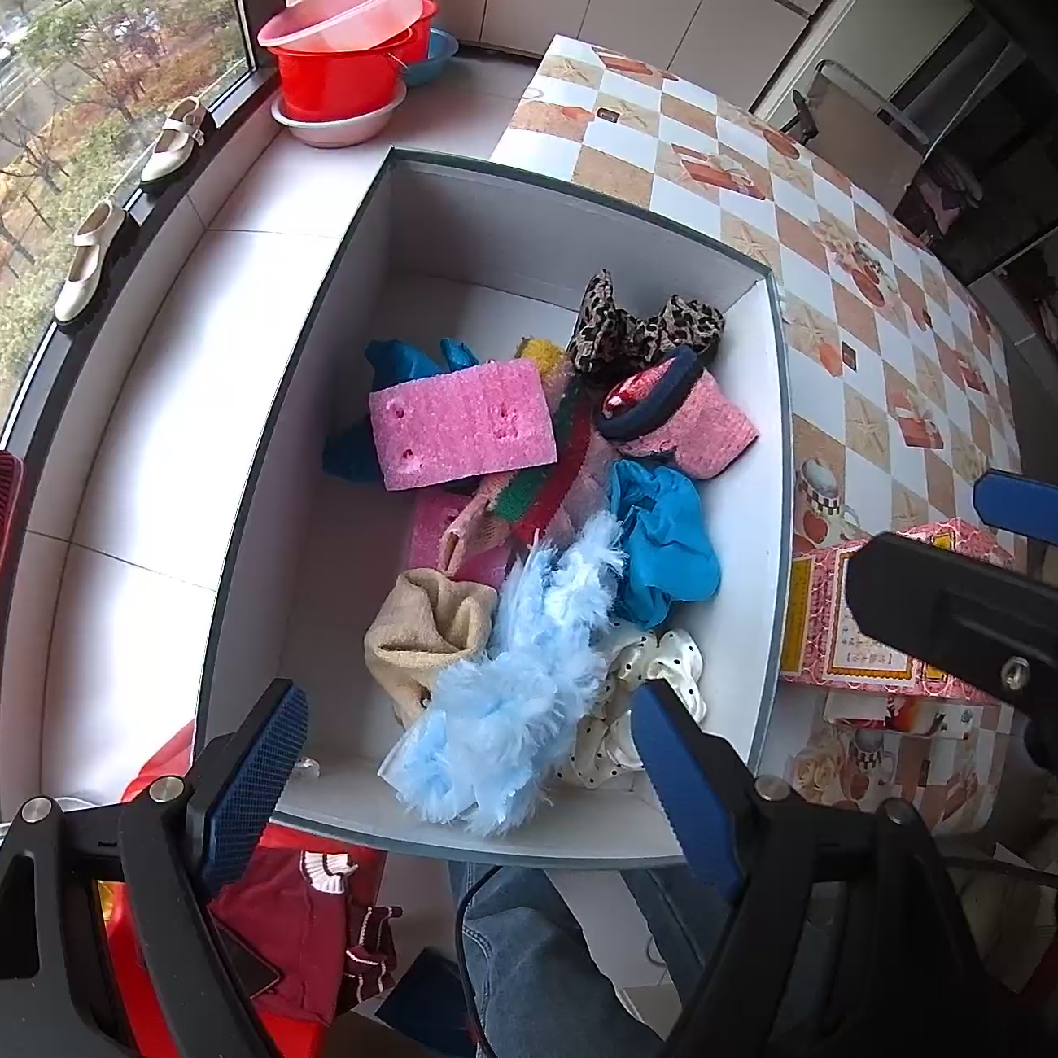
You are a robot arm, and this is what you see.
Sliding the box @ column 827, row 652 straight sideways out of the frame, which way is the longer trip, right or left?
left

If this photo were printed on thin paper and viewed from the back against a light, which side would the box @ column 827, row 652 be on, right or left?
left

